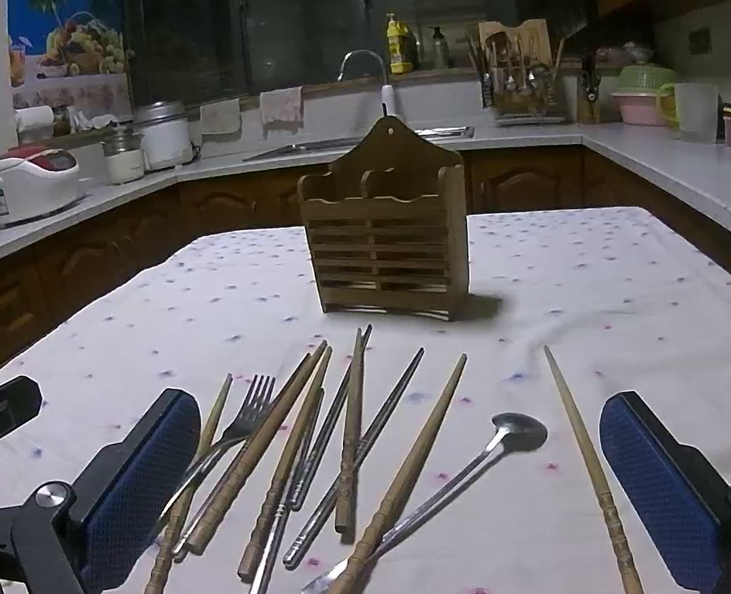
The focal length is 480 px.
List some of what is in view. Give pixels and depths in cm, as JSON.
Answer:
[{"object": "steel fork", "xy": [235, 424], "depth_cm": 32.1}, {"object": "slatted wooden utensil holder", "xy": [386, 235], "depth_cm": 42.5}, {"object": "steel spoon", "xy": [467, 471], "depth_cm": 25.4}]

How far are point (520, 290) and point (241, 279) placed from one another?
346mm

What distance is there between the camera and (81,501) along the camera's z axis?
69 mm

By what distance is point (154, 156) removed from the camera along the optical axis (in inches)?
70.91

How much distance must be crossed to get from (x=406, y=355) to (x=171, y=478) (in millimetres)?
300

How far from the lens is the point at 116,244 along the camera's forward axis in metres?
1.351

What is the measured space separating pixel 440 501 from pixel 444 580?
5.2 centimetres

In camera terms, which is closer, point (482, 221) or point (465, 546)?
point (465, 546)

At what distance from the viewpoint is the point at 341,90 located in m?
1.893

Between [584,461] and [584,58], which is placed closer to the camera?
[584,461]

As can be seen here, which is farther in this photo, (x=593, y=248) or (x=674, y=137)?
(x=674, y=137)

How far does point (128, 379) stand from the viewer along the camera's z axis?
1.282 ft

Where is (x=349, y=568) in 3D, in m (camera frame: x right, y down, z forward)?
(-0.009, 0.125, 0.195)

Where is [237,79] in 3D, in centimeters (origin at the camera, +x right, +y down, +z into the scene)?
(-65.7, -106.8, 214.8)

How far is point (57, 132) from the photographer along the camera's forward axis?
5.273ft

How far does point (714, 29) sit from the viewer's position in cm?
109.0

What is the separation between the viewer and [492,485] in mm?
239

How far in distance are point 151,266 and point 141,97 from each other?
4.251 ft
